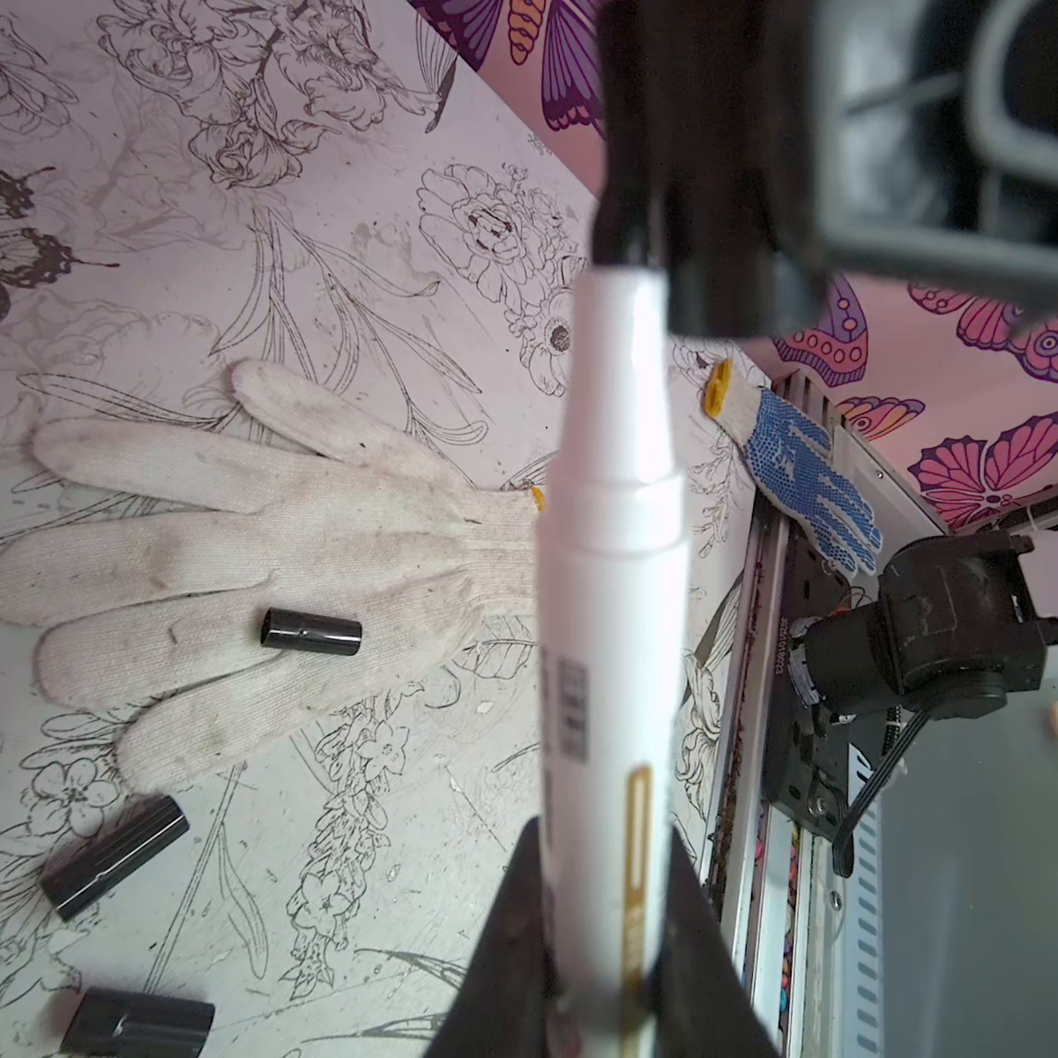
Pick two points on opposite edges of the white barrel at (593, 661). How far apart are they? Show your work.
True span ≈ 1.2 cm
Edges: (541, 660), (681, 664)
Span in pixels = √((681 − 541)² + (664 − 660)²) = 140 px
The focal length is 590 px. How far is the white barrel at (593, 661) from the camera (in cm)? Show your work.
Distance from the camera = focal length × true span ÷ span in pixels = 590 × 1.2 ÷ 140 = 5.1 cm
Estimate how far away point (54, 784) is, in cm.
18.1
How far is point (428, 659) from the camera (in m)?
0.263
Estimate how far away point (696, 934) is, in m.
0.069
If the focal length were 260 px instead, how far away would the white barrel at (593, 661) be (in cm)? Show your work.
Distance from the camera = focal length × true span ÷ span in pixels = 260 × 1.2 ÷ 140 = 2.2 cm
